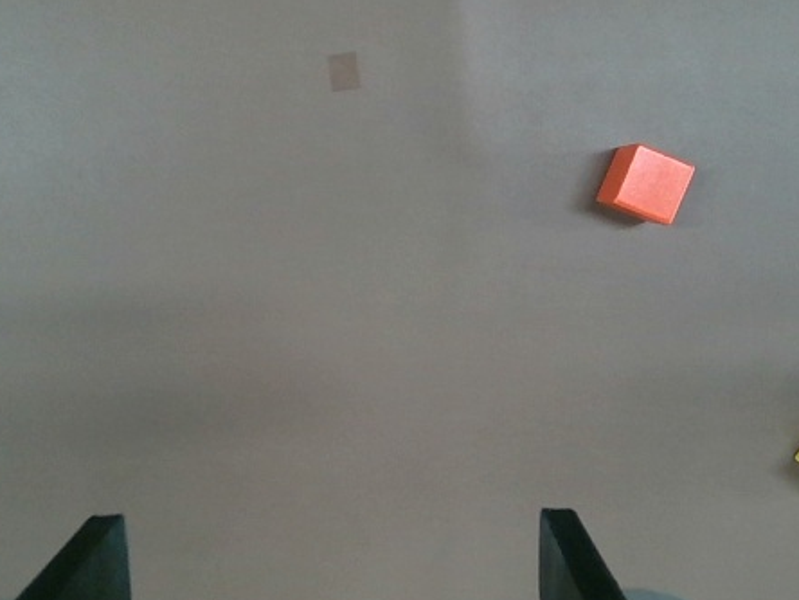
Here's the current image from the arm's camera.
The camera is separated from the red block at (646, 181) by 54 cm.
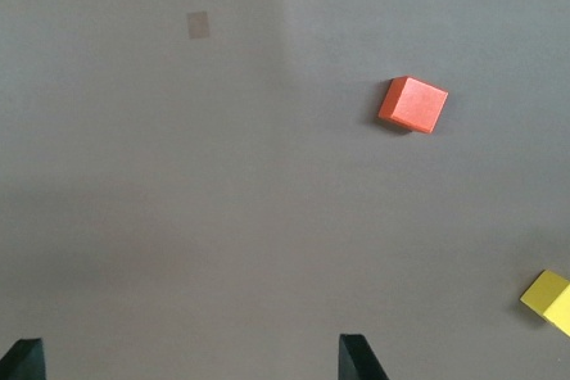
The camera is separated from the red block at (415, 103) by 54 cm.
